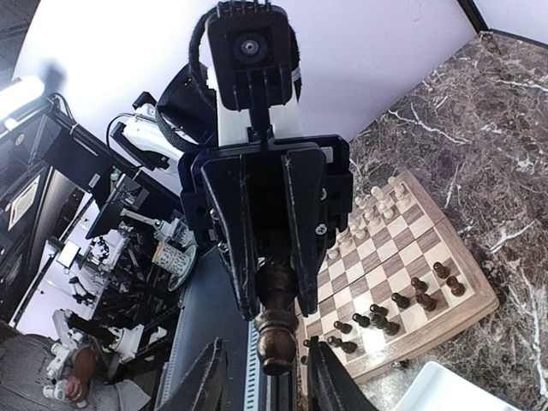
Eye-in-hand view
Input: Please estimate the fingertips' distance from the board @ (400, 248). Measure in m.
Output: ~0.352 m.
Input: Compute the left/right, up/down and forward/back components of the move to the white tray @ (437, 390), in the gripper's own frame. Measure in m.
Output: Right by 0.192 m, down by 0.206 m and forward by 0.073 m.
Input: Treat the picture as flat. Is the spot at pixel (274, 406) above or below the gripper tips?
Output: Below.
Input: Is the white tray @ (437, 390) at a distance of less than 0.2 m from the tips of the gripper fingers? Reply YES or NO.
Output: NO.
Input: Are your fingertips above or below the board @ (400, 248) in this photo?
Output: Below.
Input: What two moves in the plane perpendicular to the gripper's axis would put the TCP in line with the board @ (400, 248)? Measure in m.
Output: Right by 0.191 m and down by 0.135 m.
